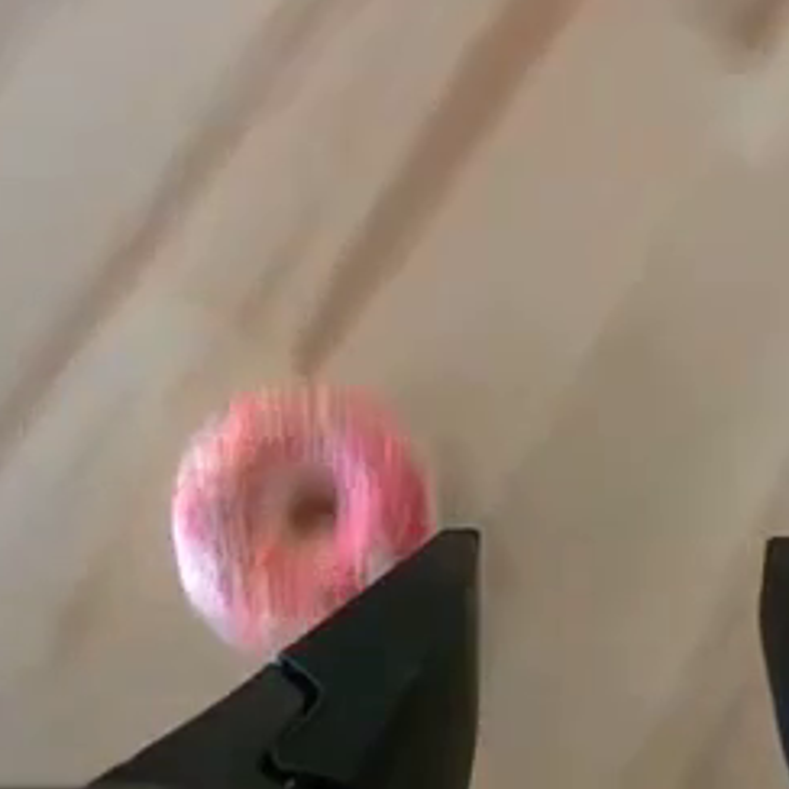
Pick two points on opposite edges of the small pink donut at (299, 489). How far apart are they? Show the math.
Actual size ≈ 5.4 cm
Edge pixels: (185, 584), (393, 420)
Size in the image = √((393 - 185)² + (584 - 420)²) = 265 px
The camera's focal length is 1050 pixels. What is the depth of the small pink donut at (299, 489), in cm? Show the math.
Distance from the camera = focal length · actual size / size in the image = 1050 · 5.4 / 265 = 21.4 cm
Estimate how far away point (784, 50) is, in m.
0.266
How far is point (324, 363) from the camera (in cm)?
23.6
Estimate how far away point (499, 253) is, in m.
0.246
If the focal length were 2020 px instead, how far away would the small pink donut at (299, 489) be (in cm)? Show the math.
Distance from the camera = focal length · actual size / size in the image = 2020 · 5.4 / 265 = 41.2 cm
